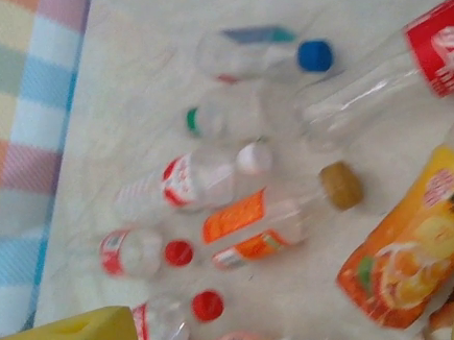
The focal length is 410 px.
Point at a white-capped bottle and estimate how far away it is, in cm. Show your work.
Pixel: (211, 175)
Edges: (186, 153), (200, 209)
Size in pixels = sqrt((200 - 186)^2 + (209 - 153)^2) = 58 px
True size ≈ 6.0 cm
Distance from the camera = focal length * true size / size in pixels = 410 * 6.0 / 58 = 42.4 cm
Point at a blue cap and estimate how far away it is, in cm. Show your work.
Pixel: (315, 54)
Edges: (297, 55), (332, 55)
Size in pixels = 332 - 297 = 35 px
True size ≈ 3.2 cm
Distance from the camera = focal length * true size / size in pixels = 410 * 3.2 / 35 = 37.5 cm
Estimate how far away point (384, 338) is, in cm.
32.6
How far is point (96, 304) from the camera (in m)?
0.603
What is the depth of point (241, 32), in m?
0.430
